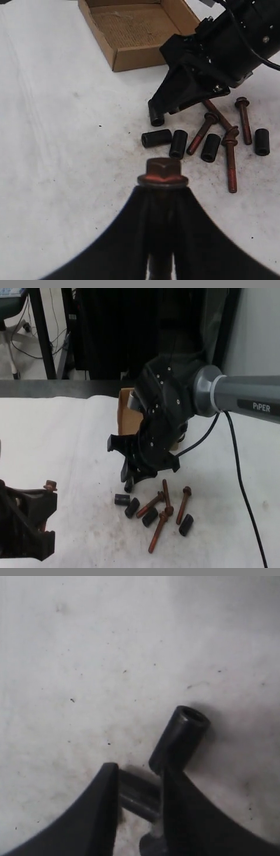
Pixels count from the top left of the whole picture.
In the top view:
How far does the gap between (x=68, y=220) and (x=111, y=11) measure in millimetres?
348

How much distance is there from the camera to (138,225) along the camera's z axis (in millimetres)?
87

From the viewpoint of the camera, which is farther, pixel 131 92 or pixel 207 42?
pixel 131 92

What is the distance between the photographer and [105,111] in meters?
0.36

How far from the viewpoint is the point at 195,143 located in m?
0.35

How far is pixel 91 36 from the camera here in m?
0.43

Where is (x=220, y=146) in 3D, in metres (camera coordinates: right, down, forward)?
(0.103, 0.009, 0.366)

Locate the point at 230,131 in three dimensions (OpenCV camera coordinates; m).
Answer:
(0.117, -0.012, 0.367)

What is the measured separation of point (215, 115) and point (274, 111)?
0.370ft

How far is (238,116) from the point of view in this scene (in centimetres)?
40.4

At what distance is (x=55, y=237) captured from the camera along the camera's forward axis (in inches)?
10.59

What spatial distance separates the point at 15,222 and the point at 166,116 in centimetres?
20.9

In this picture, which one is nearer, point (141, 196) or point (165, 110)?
point (141, 196)

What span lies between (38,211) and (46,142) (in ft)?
0.25

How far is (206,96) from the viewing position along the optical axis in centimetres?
30.9

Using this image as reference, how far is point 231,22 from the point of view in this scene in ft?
0.82

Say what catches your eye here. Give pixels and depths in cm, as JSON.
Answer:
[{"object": "bench cover", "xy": [45, 146], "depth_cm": 31.7}, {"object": "cardboard box", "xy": [143, 57], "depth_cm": 39.8}, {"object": "bolts", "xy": [231, 157], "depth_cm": 34.9}, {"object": "sleeves", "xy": [156, 138], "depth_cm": 33.6}]

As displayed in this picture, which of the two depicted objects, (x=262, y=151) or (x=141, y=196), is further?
(x=262, y=151)
